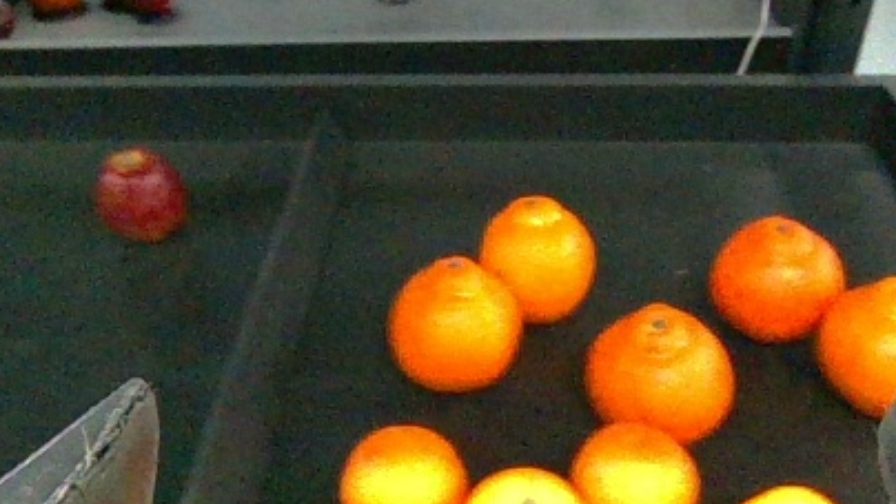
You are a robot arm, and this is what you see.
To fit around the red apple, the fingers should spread 3.2 in.
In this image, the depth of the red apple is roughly 31.5 in.
